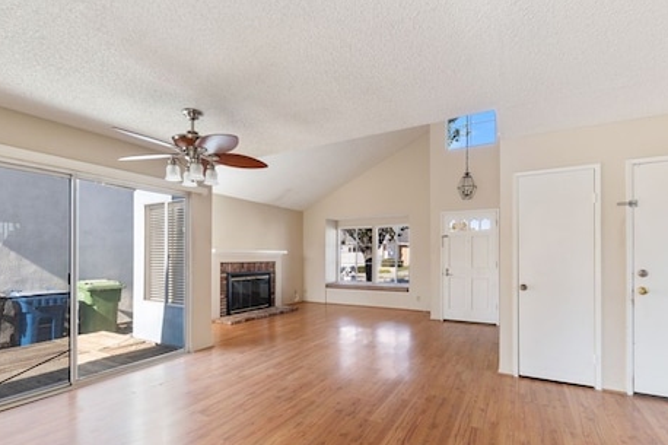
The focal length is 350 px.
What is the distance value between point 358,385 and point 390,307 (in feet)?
15.3

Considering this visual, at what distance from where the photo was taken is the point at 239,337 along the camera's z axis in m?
5.17

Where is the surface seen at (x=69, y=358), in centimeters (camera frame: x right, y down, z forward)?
(-250, 130, 319)

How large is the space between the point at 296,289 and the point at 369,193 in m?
3.01

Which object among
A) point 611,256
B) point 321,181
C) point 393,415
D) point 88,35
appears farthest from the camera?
point 321,181

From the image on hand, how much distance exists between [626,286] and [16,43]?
4.74m

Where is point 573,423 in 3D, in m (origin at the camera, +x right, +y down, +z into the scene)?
(1.77, 1.49, 2.39)

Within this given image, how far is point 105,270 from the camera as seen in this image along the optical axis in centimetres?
399

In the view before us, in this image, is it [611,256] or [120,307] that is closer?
[611,256]

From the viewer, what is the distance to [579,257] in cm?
322

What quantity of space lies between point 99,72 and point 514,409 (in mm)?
3891

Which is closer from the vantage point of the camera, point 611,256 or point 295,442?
point 295,442

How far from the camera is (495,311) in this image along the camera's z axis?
19.8 feet

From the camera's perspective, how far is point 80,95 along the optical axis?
273cm

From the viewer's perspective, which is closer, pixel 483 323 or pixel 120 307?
pixel 120 307

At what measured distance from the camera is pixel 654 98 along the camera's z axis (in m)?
2.75

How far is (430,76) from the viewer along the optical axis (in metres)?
2.46

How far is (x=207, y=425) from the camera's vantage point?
2.42 m

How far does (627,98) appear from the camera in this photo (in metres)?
2.75

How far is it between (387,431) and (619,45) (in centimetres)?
280

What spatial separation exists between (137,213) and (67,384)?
2.05 meters

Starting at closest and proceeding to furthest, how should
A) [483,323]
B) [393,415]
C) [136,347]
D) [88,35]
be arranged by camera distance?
[88,35] → [393,415] → [136,347] → [483,323]

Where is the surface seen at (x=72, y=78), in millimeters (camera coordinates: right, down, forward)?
(-1765, -952, 2479)
